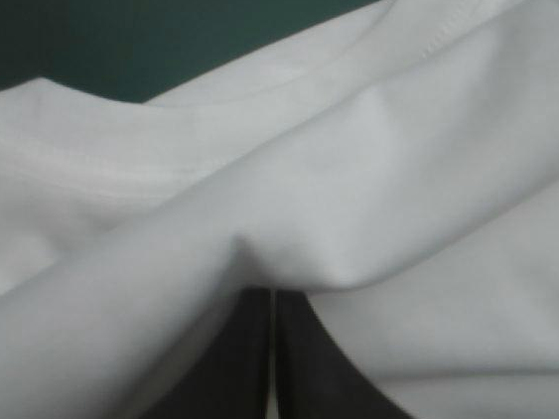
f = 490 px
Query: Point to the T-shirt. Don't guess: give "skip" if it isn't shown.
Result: (405,178)
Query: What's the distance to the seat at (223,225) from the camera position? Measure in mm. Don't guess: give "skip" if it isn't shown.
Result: skip
